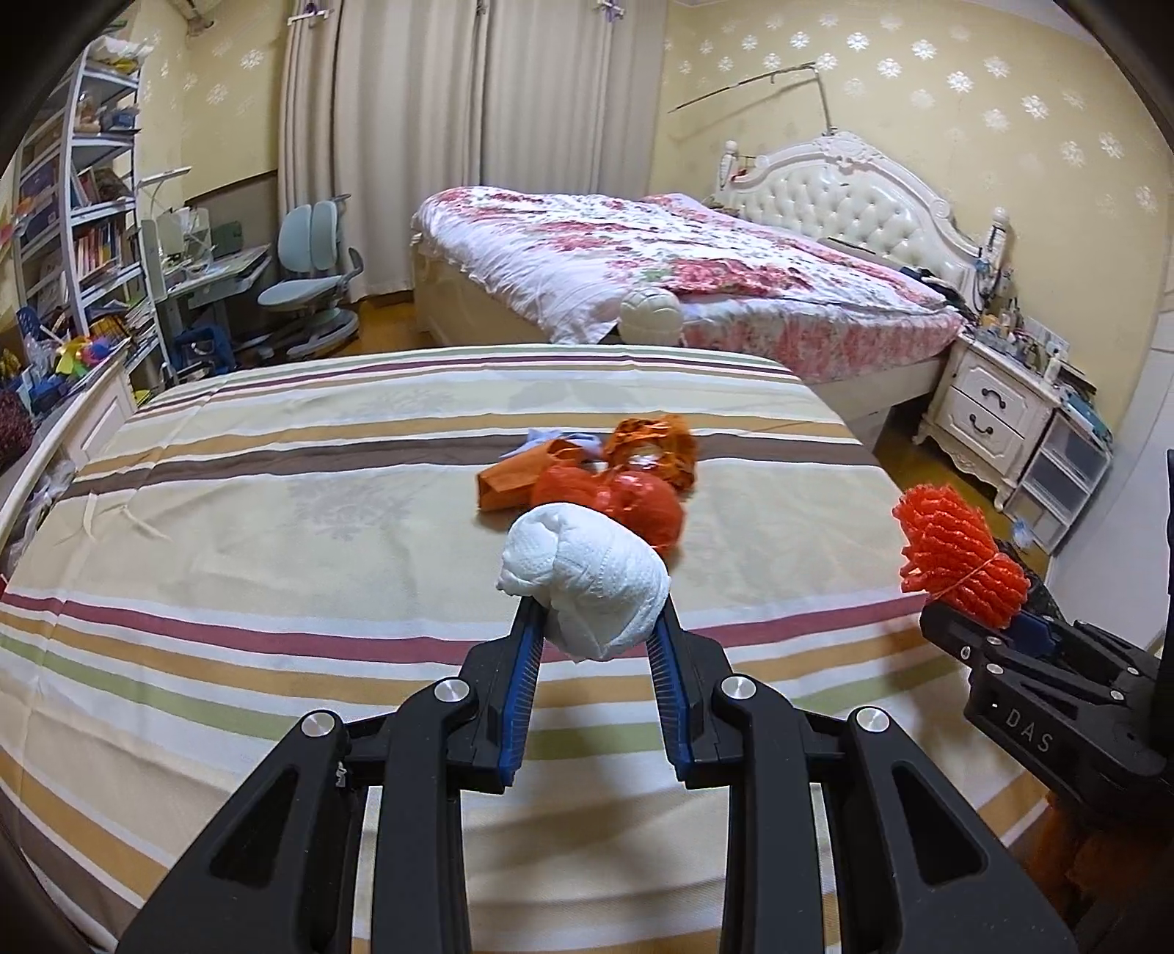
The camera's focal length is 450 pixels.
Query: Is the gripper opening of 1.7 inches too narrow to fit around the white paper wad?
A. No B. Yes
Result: A
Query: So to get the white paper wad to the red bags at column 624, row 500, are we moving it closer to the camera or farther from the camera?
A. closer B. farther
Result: B
